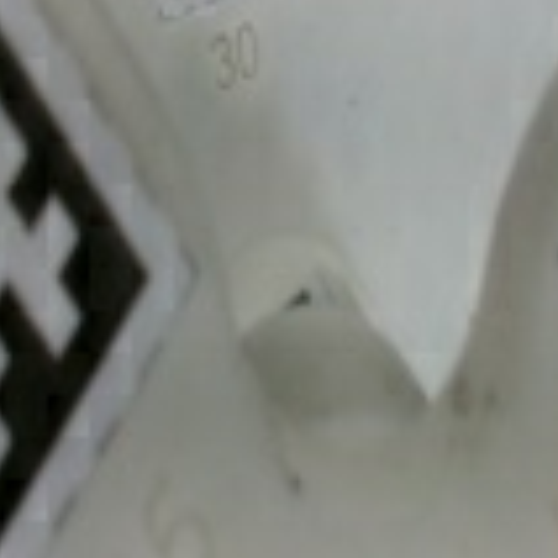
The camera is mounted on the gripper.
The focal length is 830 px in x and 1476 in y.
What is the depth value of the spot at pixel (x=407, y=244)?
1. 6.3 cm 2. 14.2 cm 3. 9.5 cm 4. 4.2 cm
2
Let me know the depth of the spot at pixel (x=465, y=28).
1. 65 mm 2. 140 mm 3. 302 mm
2
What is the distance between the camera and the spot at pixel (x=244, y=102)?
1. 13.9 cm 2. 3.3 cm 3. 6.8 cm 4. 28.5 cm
1
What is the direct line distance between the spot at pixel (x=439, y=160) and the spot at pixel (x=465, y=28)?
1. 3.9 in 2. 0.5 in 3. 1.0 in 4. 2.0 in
2
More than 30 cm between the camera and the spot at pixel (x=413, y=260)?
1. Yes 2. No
2
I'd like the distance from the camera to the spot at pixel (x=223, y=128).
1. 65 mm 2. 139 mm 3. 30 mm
2
